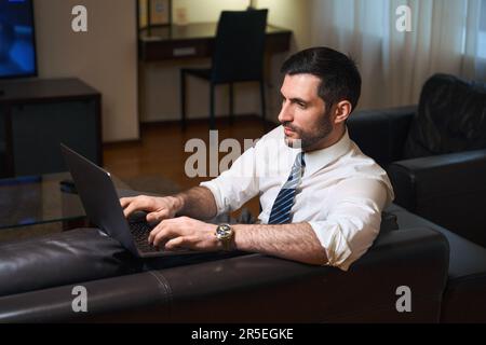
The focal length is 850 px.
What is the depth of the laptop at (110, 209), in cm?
201.8
